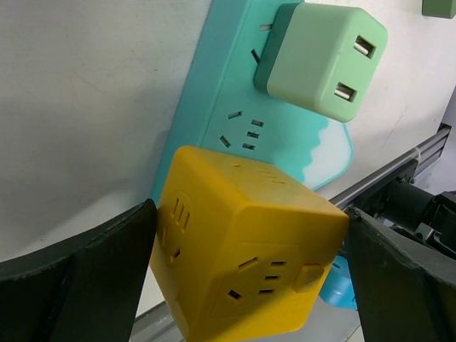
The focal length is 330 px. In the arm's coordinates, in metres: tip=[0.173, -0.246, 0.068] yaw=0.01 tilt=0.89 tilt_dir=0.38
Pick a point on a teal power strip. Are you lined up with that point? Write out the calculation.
Teal power strip: pixel (224, 115)
Going straight down, the gripper lands at: (170, 163)
Gap right in the picture: about 0.012 m
Gap up in the picture: about 0.034 m
Picture right, in the arm's axes = (cos(yaw), sin(yaw)) = (cos(0.01), sin(0.01)) = (1.000, 0.010)
Picture up, in the arm's axes = (-sin(yaw), cos(yaw)) = (-0.010, 1.000)
Move = gap right * picture right + gap up * picture up = 0.012 * (1.000, 0.010) + 0.034 * (-0.010, 1.000) = (0.012, 0.034) m
Goal = tip + move = (0.173, -0.246) + (0.012, 0.034) = (0.185, -0.212) m
Length of the move = sqrt(0.012^2 + 0.034^2) = 0.036 m
Lined up (within 0.02 m)? 0.036 >= 0.02, so no
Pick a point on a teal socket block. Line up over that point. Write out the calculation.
Teal socket block: pixel (325, 49)
Going straight down, the gripper lands at: (170, 163)
Gap right in the picture: about 0.024 m
Gap up in the picture: about 0.069 m
Picture right, in the arm's axes = (cos(yaw), sin(yaw)) = (cos(0.01), sin(0.01)) = (1.000, 0.010)
Picture up, in the arm's axes = (-sin(yaw), cos(yaw)) = (-0.010, 1.000)
Move = gap right * picture right + gap up * picture up = 0.024 * (1.000, 0.010) + 0.069 * (-0.010, 1.000) = (0.023, 0.069) m
Goal = tip + move = (0.173, -0.246) + (0.023, 0.069) = (0.196, -0.177) m
Length of the move = sqrt(0.023^2 + 0.069^2) = 0.073 m
Lined up already (within 0.02 m)? 0.073 >= 0.02, so no
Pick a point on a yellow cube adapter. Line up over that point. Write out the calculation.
Yellow cube adapter: pixel (249, 240)
Going straight down, the gripper lands at: (170, 163)
Gap right in the picture: about -0.025 m (as if seen from straight overhead; perspective puts the point's pixel right of the landing spot)
Gap up in the picture: about 0.017 m (as if seen from straight overhead; perspective puts the point's pixel below the landing spot)
Picture right, in the arm's axes = (cos(yaw), sin(yaw)) = (cos(0.01), sin(0.01)) = (1.000, 0.010)
Picture up, in the arm's axes = (-sin(yaw), cos(yaw)) = (-0.010, 1.000)
Move = gap right * picture right + gap up * picture up = -0.025 * (1.000, 0.010) + 0.017 * (-0.010, 1.000) = (-0.025, 0.017) m
Goal = tip + move = (0.173, -0.246) + (-0.025, 0.017) = (0.148, -0.229) m
Length of the move = sqrt((-0.025)^2 + 0.017^2) = 0.030 m
Lined up already (within 0.02 m)? 0.030 >= 0.02, so no
